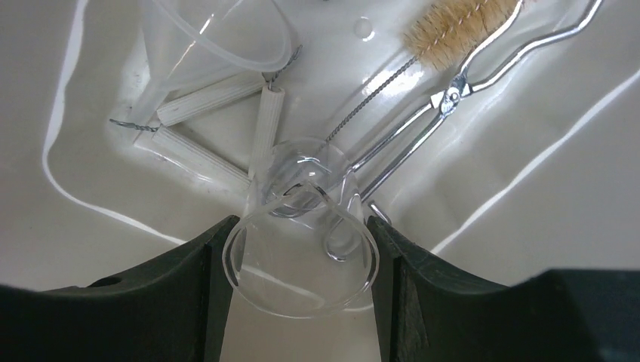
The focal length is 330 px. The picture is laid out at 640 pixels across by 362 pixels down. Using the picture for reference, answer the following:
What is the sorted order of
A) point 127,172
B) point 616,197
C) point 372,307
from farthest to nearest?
point 372,307, point 127,172, point 616,197

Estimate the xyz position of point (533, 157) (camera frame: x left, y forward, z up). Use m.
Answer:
(-0.097, 0.147, 0.012)

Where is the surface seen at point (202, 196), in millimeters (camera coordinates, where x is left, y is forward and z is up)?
(67, 186, -7)

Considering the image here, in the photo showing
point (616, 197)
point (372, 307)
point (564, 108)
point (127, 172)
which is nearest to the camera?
point (616, 197)

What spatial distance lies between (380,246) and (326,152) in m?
0.076

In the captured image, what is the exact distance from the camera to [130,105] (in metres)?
0.160

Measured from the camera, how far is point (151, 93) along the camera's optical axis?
156 millimetres

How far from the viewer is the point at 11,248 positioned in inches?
4.66

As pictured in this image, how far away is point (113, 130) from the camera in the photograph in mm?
165

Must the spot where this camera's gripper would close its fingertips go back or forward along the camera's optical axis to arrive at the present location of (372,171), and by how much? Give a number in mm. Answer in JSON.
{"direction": "forward", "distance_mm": 39}

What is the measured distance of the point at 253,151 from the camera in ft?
0.579

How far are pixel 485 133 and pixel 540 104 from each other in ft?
0.090

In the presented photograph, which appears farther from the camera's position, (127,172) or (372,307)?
(372,307)

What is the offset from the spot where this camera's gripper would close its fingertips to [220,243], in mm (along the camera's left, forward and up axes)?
(26, -38, -3)

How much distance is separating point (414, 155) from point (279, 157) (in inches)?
2.96

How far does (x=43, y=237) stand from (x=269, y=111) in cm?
10.9

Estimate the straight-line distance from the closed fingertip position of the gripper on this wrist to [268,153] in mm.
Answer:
47

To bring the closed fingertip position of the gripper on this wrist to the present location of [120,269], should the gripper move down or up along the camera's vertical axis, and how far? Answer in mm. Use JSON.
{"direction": "down", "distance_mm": 19}

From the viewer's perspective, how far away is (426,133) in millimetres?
175

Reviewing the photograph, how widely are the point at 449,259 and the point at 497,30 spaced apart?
0.364ft

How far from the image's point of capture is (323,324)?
17.9cm

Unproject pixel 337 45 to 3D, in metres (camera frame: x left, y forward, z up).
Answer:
(-0.008, 0.152, 0.065)

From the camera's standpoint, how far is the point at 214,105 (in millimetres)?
165

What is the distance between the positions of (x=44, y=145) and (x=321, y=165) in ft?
0.390

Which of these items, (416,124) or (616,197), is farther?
(416,124)

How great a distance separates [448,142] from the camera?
17.9 centimetres

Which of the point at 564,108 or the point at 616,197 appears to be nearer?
the point at 616,197
